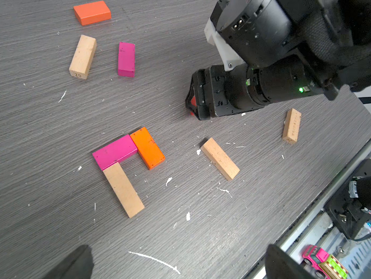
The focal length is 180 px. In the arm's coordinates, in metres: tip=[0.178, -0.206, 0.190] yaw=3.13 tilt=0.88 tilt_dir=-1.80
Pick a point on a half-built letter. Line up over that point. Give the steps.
Half-built letter: pixel (119, 178)
Spot straight below the gripper: (142, 241)
Gap right in the picture: about -0.040 m
Gap up in the picture: about 0.080 m
Picture right, in the arm's axes = (cos(yaw), sin(yaw)) = (cos(3.13), sin(3.13)) = (-1.000, 0.012)
Picture up, in the arm's axes = (-sin(yaw), cos(yaw)) = (-0.012, -1.000)
Move = gap right * picture right + gap up * picture up = -0.040 * (-1.000, 0.012) + 0.080 * (-0.012, -1.000) = (0.039, -0.080) m
Target = tip + move = (0.178, -0.206) + (0.039, -0.080) = (0.217, -0.286) m
Distance to move = sqrt(0.039^2 + (-0.080)^2) = 0.089 m
Lined up before the move (within 0.02 m)? 0.089 >= 0.02, so no
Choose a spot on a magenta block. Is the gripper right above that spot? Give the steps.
Magenta block: pixel (115, 152)
Spot straight below the gripper: (142, 241)
Gap right in the picture: about -0.050 m
Gap up in the picture: about 0.116 m
Picture right, in the arm's axes = (cos(yaw), sin(yaw)) = (cos(3.13), sin(3.13)) = (-1.000, 0.012)
Picture up, in the arm's axes = (-sin(yaw), cos(yaw)) = (-0.012, -1.000)
Move = gap right * picture right + gap up * picture up = -0.050 * (-1.000, 0.012) + 0.116 * (-0.012, -1.000) = (0.049, -0.117) m
Target = tip + move = (0.178, -0.206) + (0.049, -0.117) = (0.227, -0.323) m
Distance to move = sqrt(0.049^2 + (-0.117)^2) = 0.127 m
Lined up (within 0.02 m)? 0.127 >= 0.02, so no
